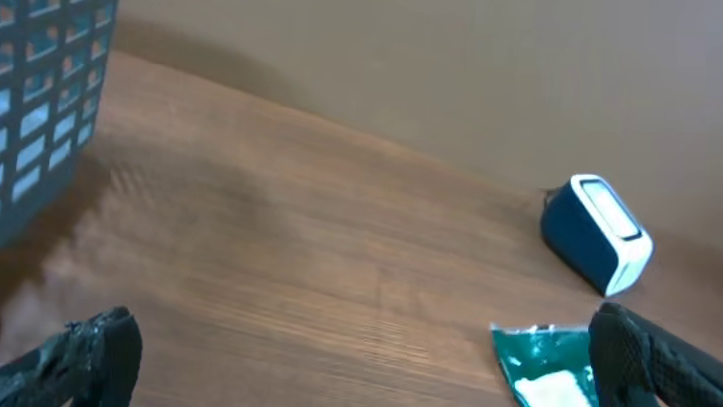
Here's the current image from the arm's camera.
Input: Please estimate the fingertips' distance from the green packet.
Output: 32 cm
